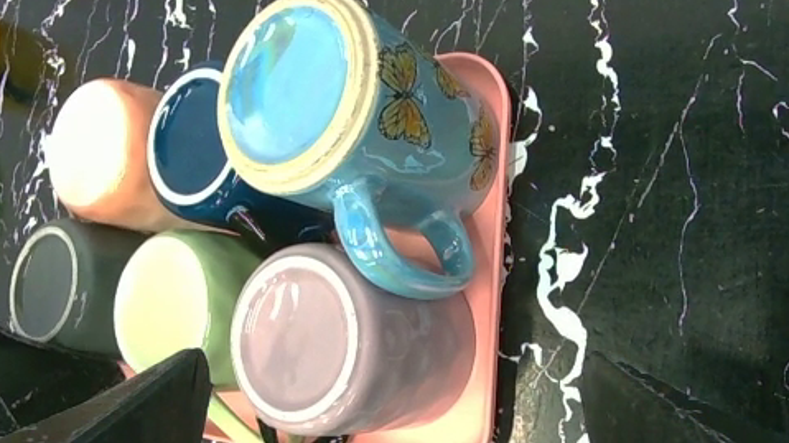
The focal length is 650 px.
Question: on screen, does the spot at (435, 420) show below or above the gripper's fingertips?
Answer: below

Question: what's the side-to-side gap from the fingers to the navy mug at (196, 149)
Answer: left 10.0 centimetres

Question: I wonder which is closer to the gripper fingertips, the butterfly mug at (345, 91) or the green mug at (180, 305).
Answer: the butterfly mug

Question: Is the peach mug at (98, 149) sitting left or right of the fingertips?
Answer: left

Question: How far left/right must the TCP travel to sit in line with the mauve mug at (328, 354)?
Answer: left 2.7 centimetres

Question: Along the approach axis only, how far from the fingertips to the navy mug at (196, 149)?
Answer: 17.7 centimetres

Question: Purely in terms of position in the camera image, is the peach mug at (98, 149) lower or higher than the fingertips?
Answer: higher

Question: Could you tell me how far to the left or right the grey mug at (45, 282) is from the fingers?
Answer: left 20.6 centimetres

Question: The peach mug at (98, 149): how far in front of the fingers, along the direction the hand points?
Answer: 20.4 centimetres

